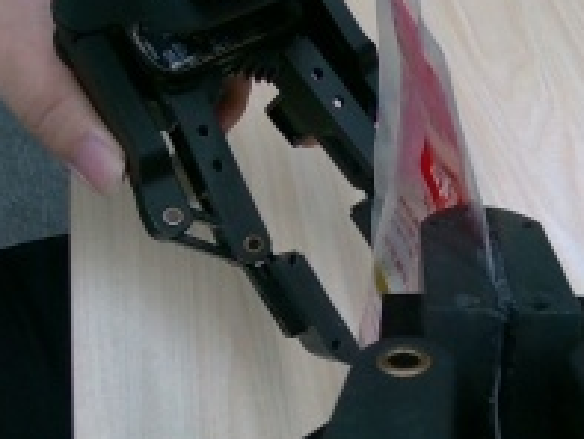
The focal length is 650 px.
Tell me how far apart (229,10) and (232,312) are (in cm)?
15.9

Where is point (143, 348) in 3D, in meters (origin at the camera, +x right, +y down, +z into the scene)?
(-0.061, 0.055, 0.293)

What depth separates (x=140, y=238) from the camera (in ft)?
1.053

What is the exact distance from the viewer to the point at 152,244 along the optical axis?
319 mm

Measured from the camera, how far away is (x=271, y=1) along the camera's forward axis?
171mm

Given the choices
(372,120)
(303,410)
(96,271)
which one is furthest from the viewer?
(96,271)

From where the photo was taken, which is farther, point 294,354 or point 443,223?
point 294,354

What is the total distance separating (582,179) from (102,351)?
0.796ft

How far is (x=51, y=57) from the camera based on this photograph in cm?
19.0

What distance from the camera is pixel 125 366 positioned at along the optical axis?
29.0cm

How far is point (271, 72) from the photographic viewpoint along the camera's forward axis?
0.664 ft

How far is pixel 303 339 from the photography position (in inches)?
7.60

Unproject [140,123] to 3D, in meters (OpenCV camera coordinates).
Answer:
(-0.038, -0.025, 0.178)

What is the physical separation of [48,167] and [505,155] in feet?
3.075

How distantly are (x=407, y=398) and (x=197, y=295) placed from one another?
244 mm

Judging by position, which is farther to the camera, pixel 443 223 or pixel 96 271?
pixel 96 271

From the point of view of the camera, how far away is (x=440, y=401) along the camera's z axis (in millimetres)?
64

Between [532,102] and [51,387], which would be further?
[51,387]

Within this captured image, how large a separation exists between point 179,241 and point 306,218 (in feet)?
0.460

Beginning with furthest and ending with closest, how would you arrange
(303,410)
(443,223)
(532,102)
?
1. (532,102)
2. (303,410)
3. (443,223)

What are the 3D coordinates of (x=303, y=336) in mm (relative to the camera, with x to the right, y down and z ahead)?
(4, 34, 192)

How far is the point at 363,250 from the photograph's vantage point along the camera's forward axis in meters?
0.306
